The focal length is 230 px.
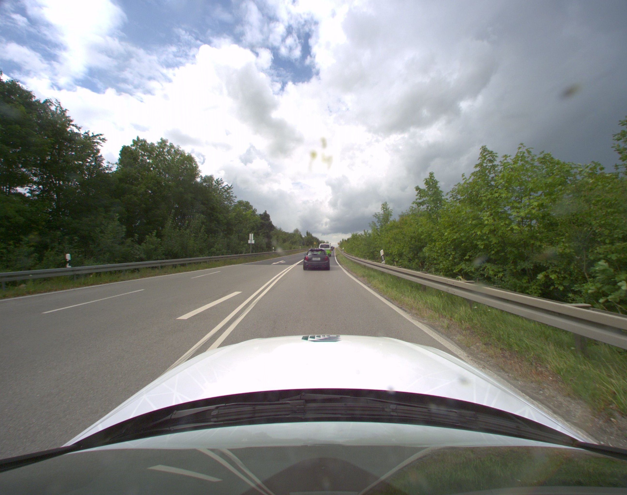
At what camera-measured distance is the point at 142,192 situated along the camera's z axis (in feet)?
62.7

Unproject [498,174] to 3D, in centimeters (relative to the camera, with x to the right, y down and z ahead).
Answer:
(454, -177, 588)

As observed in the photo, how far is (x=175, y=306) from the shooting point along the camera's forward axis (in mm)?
6239

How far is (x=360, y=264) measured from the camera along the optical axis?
52.9 ft

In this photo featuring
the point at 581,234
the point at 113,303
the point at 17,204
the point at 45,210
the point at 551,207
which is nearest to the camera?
the point at 581,234

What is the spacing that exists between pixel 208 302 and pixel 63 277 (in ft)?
26.0

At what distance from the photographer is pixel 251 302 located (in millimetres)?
6528

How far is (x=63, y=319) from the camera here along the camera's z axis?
5.32m

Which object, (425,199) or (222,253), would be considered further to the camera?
(222,253)

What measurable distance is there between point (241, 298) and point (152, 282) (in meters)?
6.67

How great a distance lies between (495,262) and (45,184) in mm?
24312

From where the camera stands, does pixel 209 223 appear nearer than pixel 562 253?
No

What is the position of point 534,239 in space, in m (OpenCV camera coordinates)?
(5.78, -0.18, 6.25)

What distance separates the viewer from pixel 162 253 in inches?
606

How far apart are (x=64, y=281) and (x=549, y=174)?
17.7 meters

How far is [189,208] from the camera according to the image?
24.2 metres

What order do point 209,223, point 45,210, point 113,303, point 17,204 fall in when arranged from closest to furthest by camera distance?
point 113,303
point 17,204
point 45,210
point 209,223

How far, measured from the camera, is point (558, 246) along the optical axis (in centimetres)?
458

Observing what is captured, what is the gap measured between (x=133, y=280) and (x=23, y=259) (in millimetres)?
4205

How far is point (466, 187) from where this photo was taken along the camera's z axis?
6.21 m

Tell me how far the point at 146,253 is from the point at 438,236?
16.5 m

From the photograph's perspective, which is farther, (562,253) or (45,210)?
(45,210)

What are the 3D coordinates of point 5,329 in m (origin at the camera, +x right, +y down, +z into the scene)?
(-6.31, 1.65, 4.74)
